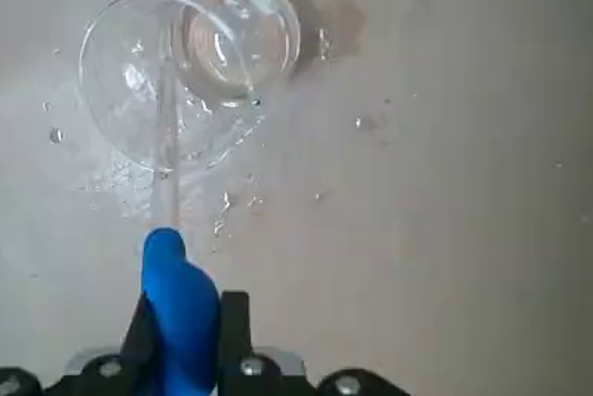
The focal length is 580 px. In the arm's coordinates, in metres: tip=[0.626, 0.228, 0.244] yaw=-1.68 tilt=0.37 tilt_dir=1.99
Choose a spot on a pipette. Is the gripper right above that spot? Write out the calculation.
Pipette: pixel (174, 270)
Going straight down, the gripper lands at: (335, 94)
Error right in the picture ≈ 0.000 m
Error up in the picture ≈ 0.022 m (measured parallel to the ground, though from here the point appears below the landing spot)
Picture right, in the arm's axes = (cos(yaw), sin(yaw)) = (cos(-1.68), sin(-1.68)) = (-0.109, -0.994)
Picture up, in the arm's axes = (-sin(yaw), cos(yaw)) = (0.994, -0.109)
Move = error right × picture right + error up × picture up = 0.000 × (-0.109, -0.994) + 0.022 × (0.994, -0.109) = (0.022, -0.002) m
Target = tip + move = (0.626, 0.228) + (0.022, -0.002) = (0.648, 0.226) m
Length of the move = √(0.022² + (-0.002)²) = 0.022 m
Lined up (within 0.02 m)? 0.022 ≥ 0.02, so no
